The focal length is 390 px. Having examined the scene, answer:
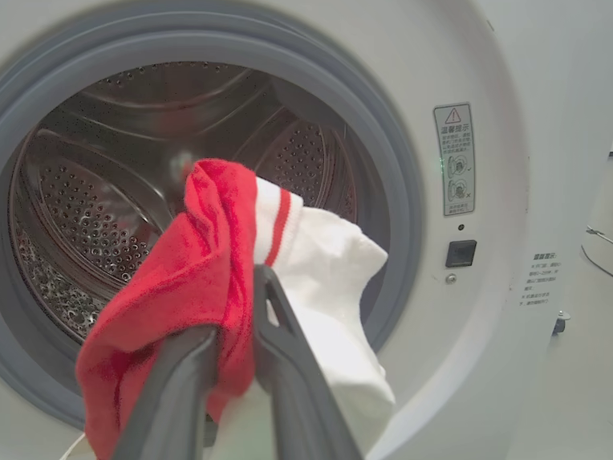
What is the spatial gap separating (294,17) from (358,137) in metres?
0.077

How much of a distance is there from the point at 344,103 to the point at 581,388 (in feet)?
2.857

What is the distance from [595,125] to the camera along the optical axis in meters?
0.267

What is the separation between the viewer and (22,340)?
0.224 metres

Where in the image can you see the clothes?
(196, 279)

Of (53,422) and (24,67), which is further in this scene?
(53,422)

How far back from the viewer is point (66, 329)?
0.295 m

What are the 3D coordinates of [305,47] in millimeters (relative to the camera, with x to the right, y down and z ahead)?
(0, -95, 202)

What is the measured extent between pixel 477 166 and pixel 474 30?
8.4 centimetres

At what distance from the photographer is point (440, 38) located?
0.225 m

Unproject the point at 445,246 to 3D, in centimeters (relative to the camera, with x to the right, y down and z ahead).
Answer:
(9.3, 1.1, 29.0)

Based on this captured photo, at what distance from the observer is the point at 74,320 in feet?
1.038

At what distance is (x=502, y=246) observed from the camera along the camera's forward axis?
0.296 meters

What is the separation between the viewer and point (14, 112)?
0.169m

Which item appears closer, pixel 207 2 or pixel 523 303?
pixel 207 2

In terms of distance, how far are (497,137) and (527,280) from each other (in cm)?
10.7

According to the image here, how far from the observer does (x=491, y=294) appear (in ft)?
1.020
